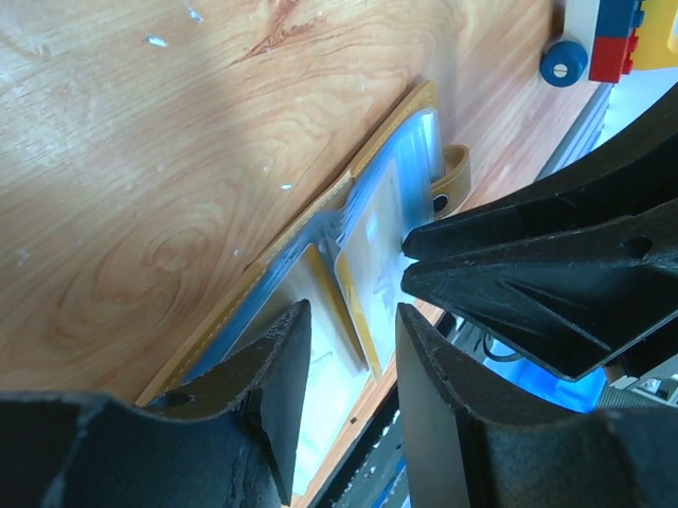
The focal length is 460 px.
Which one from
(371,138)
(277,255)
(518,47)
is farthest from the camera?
(518,47)

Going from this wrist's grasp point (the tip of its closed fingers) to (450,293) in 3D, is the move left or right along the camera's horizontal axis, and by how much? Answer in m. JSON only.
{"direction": "right", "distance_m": 0.038}

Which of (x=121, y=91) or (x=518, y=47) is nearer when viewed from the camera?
(x=121, y=91)

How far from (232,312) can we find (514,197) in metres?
0.12

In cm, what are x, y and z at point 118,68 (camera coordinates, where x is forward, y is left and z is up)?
(8.9, 4.2, 3.5)

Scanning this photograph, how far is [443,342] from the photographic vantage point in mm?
106

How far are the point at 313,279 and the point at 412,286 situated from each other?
0.04 meters

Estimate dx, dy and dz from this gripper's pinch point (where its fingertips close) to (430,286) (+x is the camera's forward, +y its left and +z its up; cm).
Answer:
(2.2, -3.0, 0.7)

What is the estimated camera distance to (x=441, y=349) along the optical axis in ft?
0.33

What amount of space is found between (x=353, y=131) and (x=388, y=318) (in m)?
0.09

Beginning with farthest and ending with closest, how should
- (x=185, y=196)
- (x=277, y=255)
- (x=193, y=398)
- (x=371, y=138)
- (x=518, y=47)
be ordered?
(x=518, y=47)
(x=371, y=138)
(x=277, y=255)
(x=185, y=196)
(x=193, y=398)

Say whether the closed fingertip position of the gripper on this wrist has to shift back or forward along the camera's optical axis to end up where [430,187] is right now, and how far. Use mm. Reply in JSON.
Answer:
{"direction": "forward", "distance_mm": 45}

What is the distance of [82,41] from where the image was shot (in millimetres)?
82

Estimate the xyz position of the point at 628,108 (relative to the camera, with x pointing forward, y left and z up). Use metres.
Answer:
(0.593, -0.386, 0.194)

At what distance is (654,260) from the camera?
0.14 meters

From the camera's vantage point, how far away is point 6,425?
33 millimetres

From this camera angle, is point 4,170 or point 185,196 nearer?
point 4,170

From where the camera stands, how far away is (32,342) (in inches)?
3.61

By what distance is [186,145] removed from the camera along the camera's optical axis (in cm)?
10.6

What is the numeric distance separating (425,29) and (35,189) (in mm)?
144

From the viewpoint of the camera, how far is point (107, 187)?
0.09 m

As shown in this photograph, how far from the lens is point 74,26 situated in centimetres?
8.1

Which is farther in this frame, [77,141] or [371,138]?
[371,138]

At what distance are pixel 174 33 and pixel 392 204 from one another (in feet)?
0.34

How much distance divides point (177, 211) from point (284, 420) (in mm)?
55

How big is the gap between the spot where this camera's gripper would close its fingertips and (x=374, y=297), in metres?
0.04

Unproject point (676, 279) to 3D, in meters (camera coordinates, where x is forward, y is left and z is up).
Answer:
(0.141, -0.108, -0.008)
